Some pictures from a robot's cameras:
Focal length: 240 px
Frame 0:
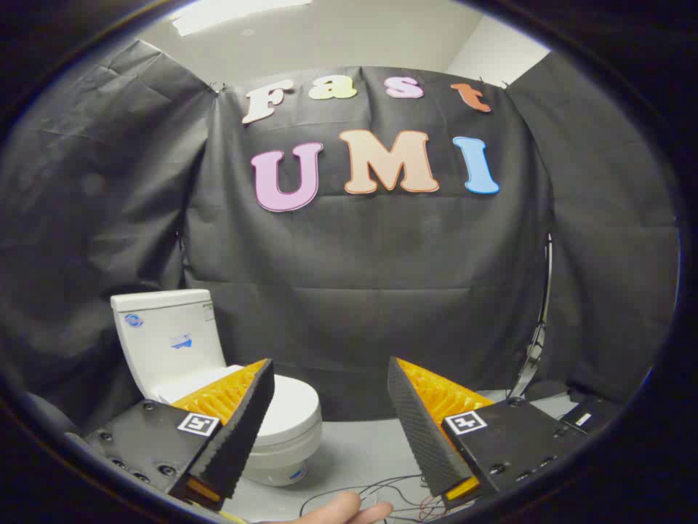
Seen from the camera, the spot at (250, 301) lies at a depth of 33.6 in.
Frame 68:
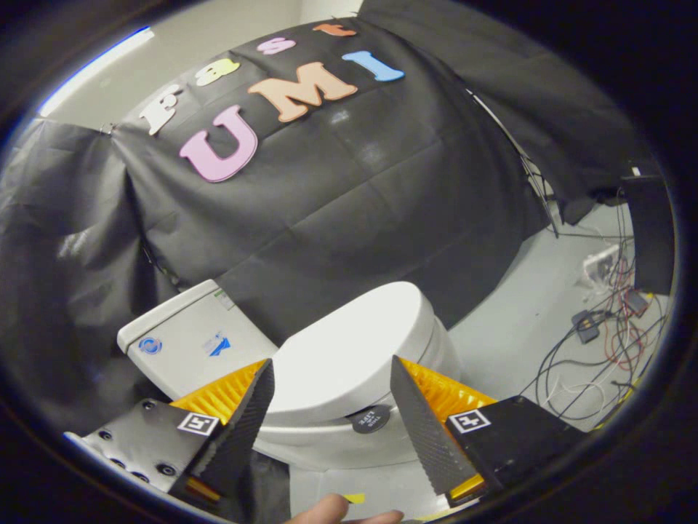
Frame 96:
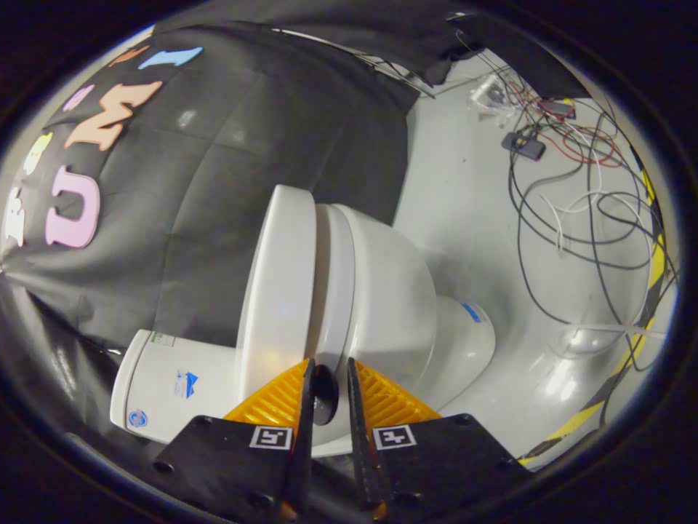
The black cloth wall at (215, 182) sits 21.7 in from the camera.
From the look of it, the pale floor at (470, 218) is 19.9 in from the camera.
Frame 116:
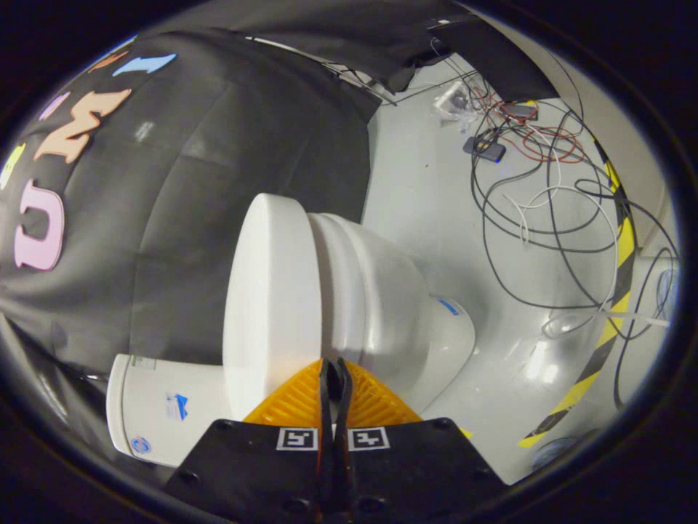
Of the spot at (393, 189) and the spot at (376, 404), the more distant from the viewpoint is the spot at (393, 189).
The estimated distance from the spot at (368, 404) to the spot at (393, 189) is 28.5 in.
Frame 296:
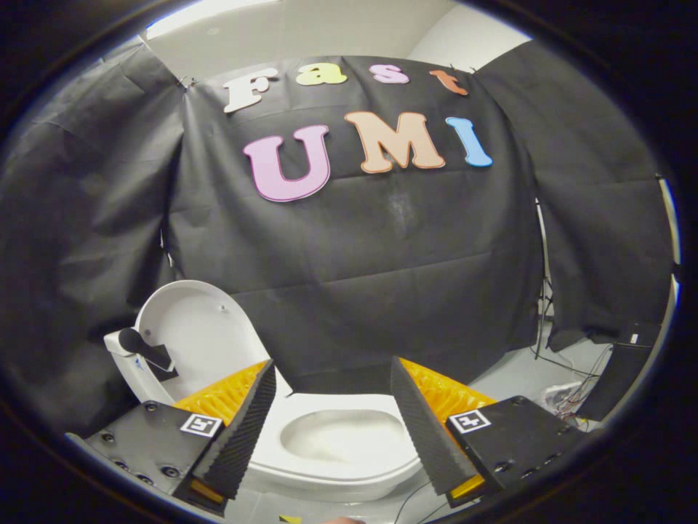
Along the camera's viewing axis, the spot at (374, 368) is 29.8 in out.
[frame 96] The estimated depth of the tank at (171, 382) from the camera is 12.3 in.
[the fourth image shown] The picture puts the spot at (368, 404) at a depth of 3.5 in.
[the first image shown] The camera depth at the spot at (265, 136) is 33.7 in.
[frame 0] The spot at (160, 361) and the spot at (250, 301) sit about 17.6 in from each other.
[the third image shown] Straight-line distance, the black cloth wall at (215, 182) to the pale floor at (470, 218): 26.2 in.
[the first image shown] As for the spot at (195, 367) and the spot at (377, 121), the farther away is the spot at (377, 121).
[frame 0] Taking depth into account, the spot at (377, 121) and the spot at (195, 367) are 47.7 in apart.
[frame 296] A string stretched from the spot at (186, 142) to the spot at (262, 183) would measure 18.5 in.
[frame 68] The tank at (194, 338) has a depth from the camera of 16.6 in.
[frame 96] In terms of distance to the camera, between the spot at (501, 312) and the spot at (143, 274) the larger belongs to the spot at (143, 274).
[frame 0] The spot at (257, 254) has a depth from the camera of 33.6 in.
